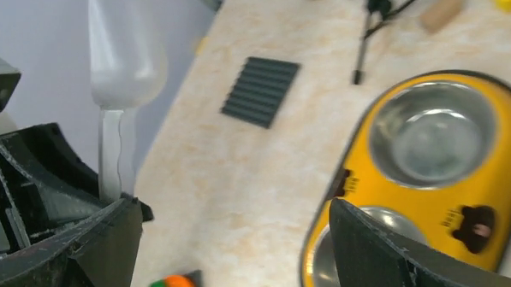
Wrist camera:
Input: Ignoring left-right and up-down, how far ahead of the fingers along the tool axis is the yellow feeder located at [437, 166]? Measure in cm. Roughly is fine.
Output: 19 cm.
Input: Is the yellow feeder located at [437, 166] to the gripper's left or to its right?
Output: Right.
